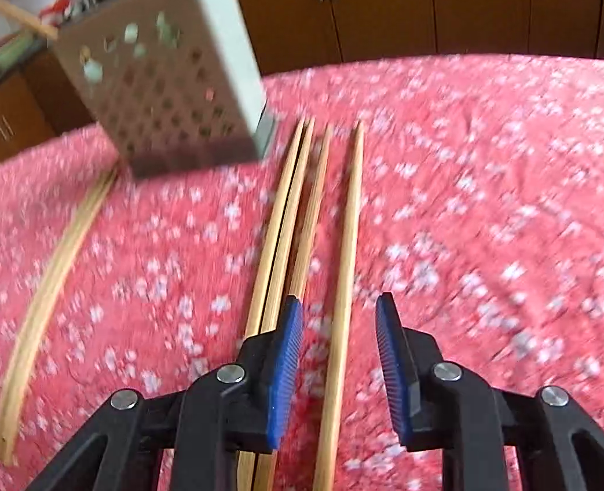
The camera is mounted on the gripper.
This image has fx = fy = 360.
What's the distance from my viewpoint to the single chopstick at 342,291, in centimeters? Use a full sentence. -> The single chopstick at 342,291 has a depth from the camera of 16.2cm.
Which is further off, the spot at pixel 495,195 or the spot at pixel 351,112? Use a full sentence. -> Out of the spot at pixel 495,195 and the spot at pixel 351,112, the one further from the camera is the spot at pixel 351,112.
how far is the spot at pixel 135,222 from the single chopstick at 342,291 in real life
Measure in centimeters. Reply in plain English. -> Straight-line distance, the single chopstick at 342,291 to the spot at pixel 135,222: 16.7cm.
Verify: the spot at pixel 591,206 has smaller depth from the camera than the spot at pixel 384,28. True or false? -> True.
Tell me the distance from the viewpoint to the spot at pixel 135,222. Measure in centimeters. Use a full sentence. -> In this image, the depth of the spot at pixel 135,222 is roughly 24.3cm.
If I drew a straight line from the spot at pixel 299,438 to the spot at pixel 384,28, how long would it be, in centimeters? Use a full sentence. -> The distance separating the spot at pixel 299,438 and the spot at pixel 384,28 is roughly 135.2cm.
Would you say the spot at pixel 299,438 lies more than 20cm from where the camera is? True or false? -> False.
